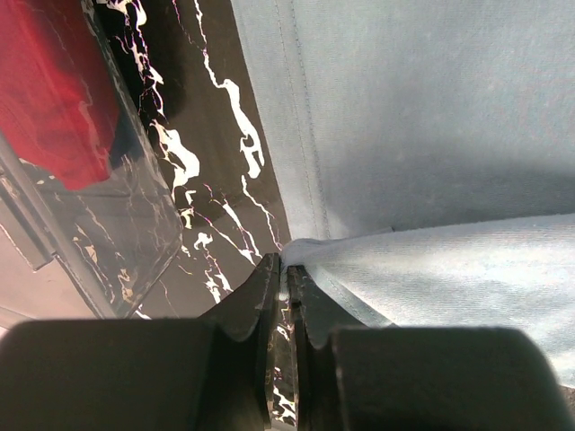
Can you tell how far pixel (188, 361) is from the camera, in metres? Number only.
0.039
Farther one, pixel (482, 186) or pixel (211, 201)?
pixel (211, 201)
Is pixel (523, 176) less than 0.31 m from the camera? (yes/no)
yes
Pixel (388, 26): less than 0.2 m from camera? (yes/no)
yes
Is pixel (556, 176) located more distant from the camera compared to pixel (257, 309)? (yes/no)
yes
